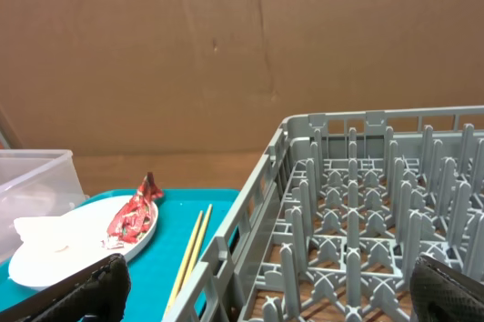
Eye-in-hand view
Moving straight along its axis, the tool tip reaches the level of the plate at [39, 267] after 21.6 cm.
Relative to the gripper, the plate at [39, 267] is on the left.
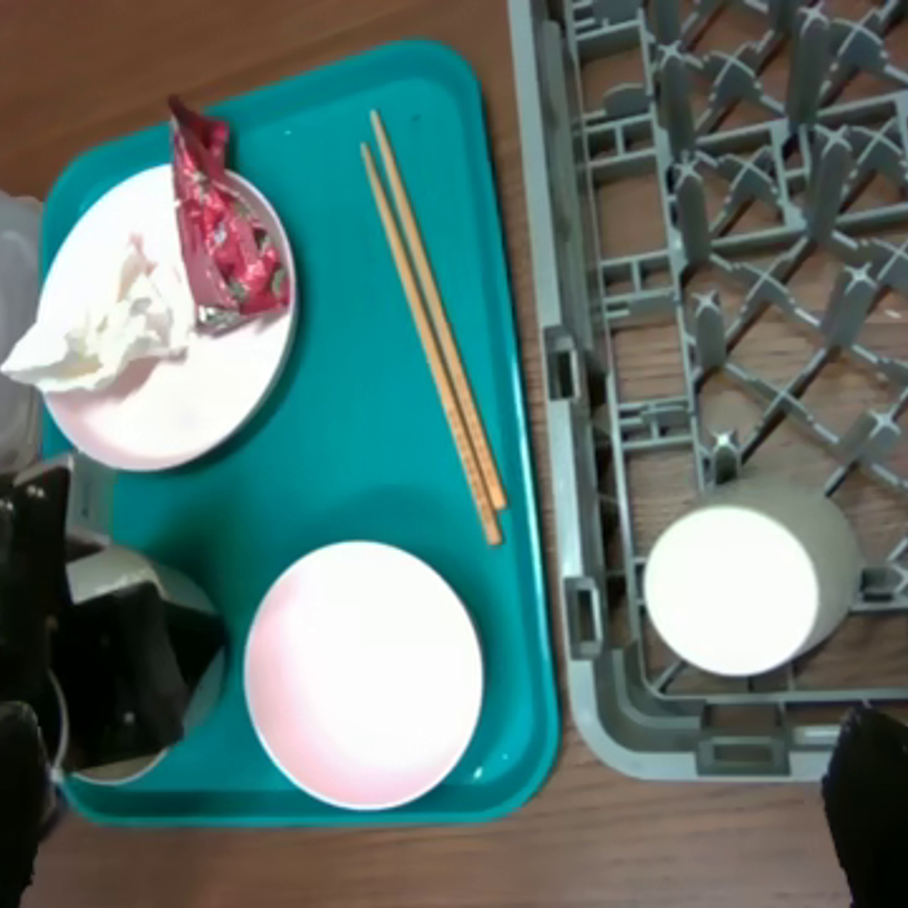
Moving straight along its axis, the tool tip reaches the level of the small white cup at [752, 571] after 15.1 cm.
Relative to the gripper, the small white cup at [752, 571] is on the right.
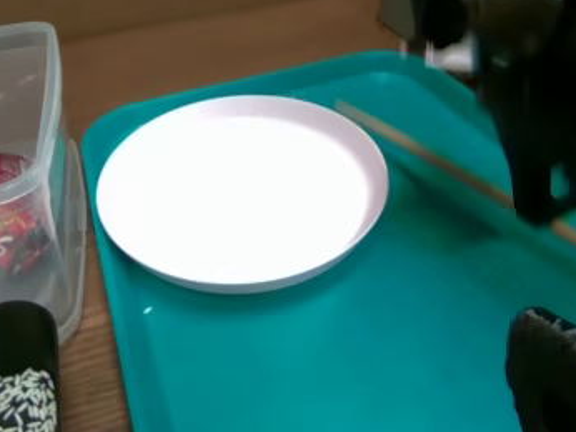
Moving straight along its axis, the tool tip reaches the level of the plate at [240, 199] after 23.1 cm.
